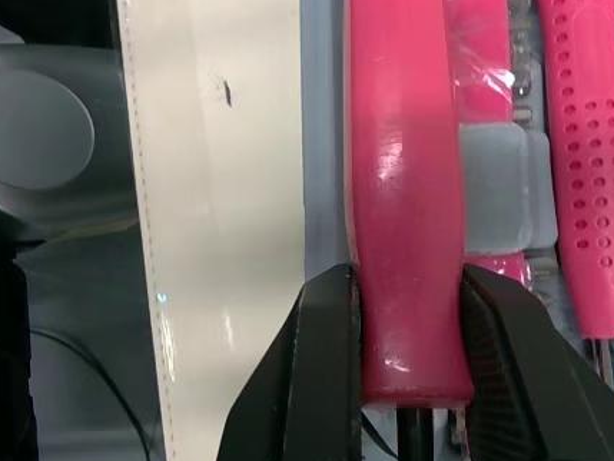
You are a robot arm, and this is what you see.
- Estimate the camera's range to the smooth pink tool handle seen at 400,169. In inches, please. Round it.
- Roughly 3 inches from the viewpoint.
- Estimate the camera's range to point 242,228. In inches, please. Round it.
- Roughly 6 inches from the viewpoint.
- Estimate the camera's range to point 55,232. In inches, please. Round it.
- Roughly 11 inches from the viewpoint.
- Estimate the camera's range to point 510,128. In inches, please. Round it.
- Roughly 5 inches from the viewpoint.
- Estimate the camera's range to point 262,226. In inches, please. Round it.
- Roughly 6 inches from the viewpoint.
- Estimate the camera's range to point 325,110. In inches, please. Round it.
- Roughly 5 inches from the viewpoint.
